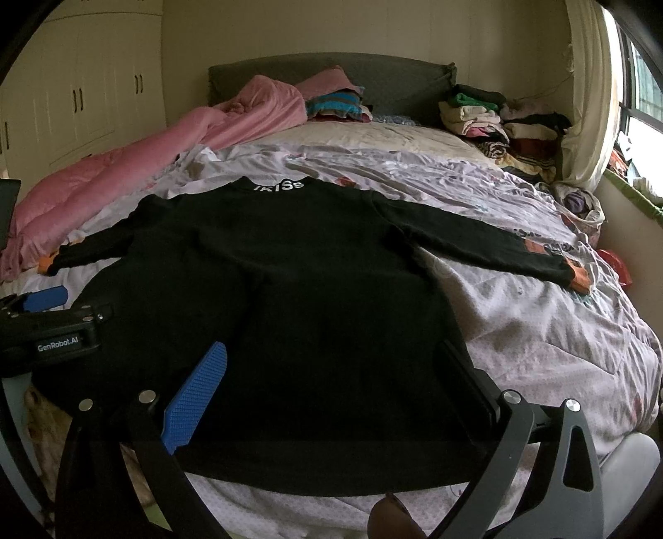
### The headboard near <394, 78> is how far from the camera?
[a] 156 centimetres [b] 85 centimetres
[a] 156 centimetres

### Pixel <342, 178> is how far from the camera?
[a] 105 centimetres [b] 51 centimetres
[b] 51 centimetres

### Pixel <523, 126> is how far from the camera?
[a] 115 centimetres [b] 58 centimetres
[a] 115 centimetres

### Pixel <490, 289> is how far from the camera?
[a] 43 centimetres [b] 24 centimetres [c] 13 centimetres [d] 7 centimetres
[b] 24 centimetres

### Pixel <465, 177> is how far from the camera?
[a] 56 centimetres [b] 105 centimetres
[a] 56 centimetres

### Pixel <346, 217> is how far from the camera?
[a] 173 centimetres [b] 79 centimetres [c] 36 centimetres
[c] 36 centimetres

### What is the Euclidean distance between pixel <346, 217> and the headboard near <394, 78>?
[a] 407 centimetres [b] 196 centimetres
[b] 196 centimetres

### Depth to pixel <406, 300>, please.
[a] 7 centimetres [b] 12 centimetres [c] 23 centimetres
[c] 23 centimetres

